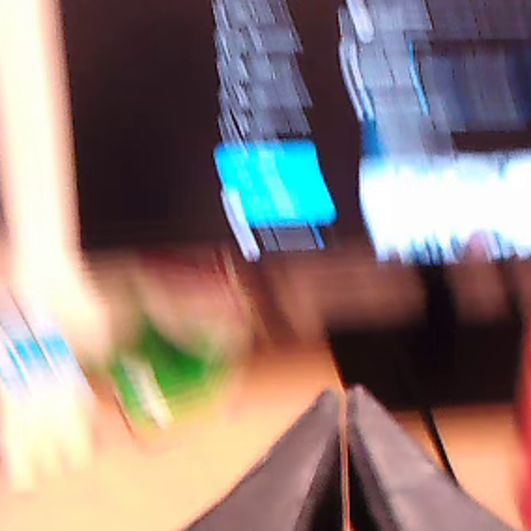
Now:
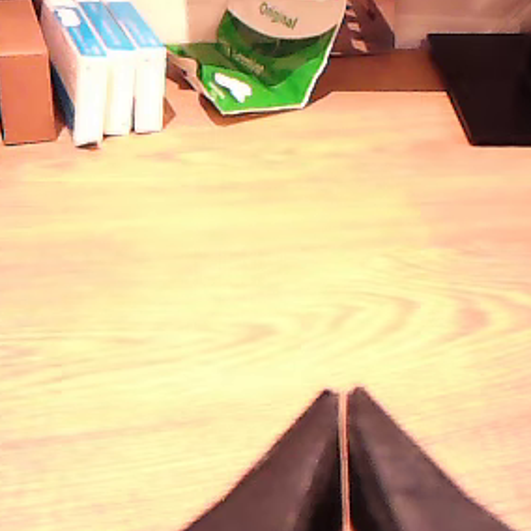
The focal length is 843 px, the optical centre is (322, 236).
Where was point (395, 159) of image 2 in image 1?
hidden
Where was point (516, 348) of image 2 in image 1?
out of view
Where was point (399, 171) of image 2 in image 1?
hidden
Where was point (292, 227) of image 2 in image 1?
out of view
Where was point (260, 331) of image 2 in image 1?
out of view
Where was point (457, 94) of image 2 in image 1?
hidden
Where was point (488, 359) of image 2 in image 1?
out of view
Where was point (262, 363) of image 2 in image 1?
out of view
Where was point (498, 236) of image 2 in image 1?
out of view
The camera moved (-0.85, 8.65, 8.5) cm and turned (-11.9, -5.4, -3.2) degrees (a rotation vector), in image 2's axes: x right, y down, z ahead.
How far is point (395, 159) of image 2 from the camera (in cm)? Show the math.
In image 1: hidden, so can't triangulate
Depth by eye ≈ 48.8 cm
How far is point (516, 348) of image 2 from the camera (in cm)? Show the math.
In image 1: out of view, so can't triangulate
Depth by eye ≈ 34.7 cm
